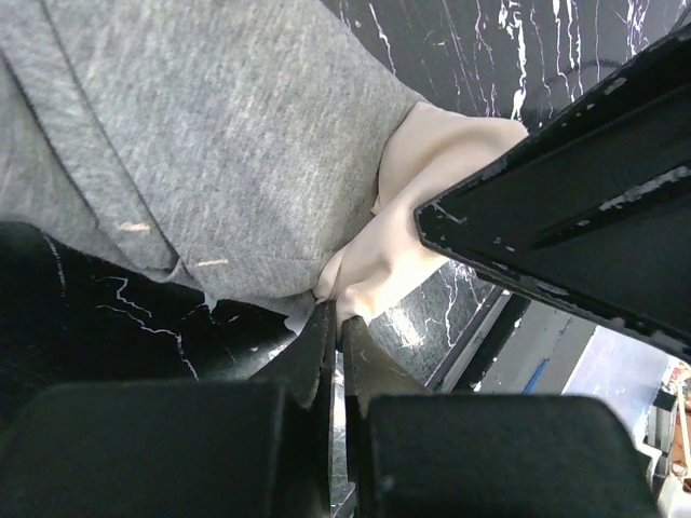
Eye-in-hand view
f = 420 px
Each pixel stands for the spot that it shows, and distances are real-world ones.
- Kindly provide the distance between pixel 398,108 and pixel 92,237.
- approx 4 in
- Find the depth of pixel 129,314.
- I'd estimate 4 in.
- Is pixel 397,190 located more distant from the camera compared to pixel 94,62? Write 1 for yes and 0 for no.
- 1
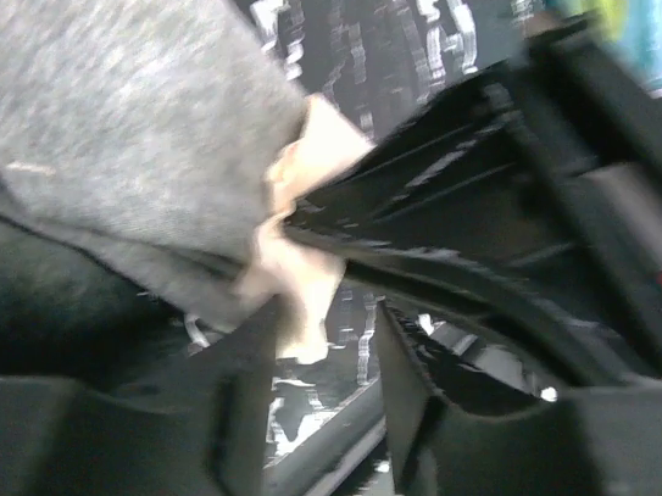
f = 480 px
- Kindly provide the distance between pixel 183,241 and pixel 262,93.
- approx 2 in
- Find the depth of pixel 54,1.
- I'd estimate 4 in.
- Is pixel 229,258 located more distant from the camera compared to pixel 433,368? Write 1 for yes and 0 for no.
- 1
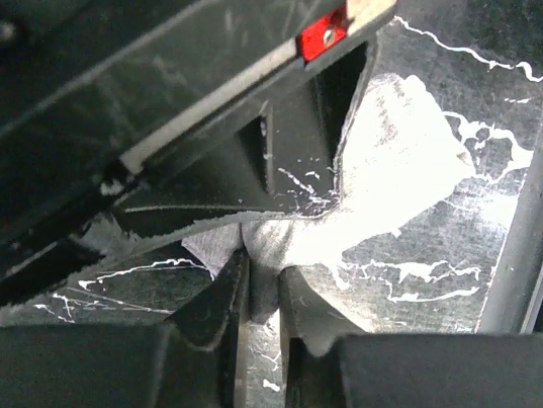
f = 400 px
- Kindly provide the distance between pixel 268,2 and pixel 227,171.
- approx 2 in
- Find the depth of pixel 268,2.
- I'd estimate 2 in.
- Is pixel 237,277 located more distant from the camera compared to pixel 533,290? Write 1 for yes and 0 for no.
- 0
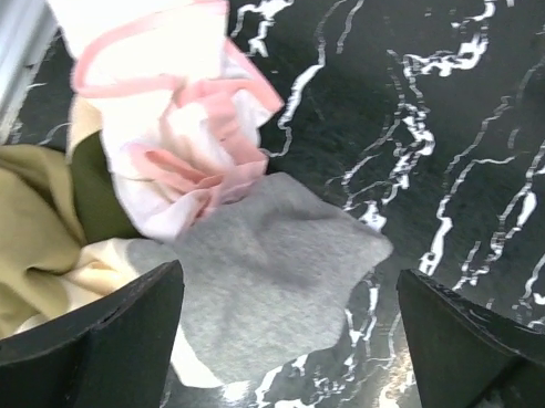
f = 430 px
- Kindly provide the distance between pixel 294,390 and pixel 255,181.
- approx 7 in
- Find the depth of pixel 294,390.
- I'd estimate 12 in.
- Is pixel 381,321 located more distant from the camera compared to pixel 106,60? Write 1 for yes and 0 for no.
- 1
